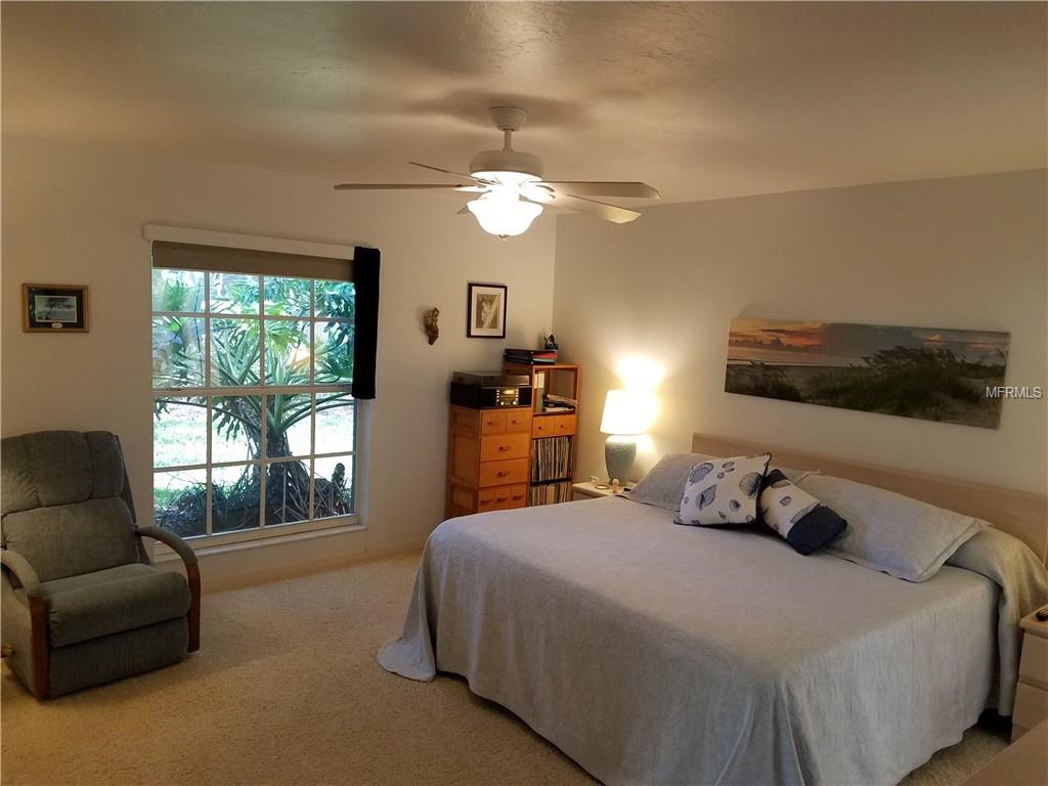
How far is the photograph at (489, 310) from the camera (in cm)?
563.8
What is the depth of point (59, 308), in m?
3.878
